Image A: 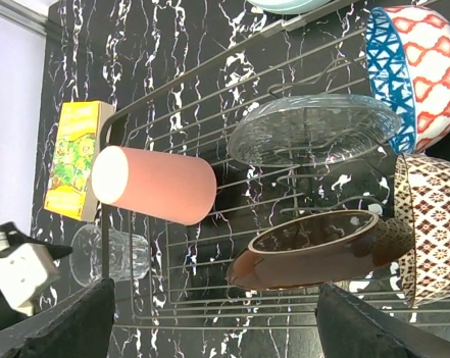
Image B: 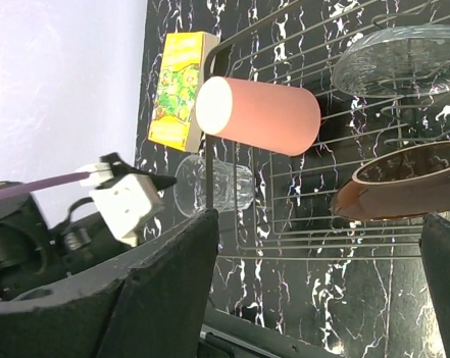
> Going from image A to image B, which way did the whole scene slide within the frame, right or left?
Right
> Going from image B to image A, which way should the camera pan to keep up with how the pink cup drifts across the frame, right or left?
Left
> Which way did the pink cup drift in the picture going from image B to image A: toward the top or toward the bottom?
Toward the bottom
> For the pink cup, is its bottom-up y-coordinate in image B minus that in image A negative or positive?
Positive
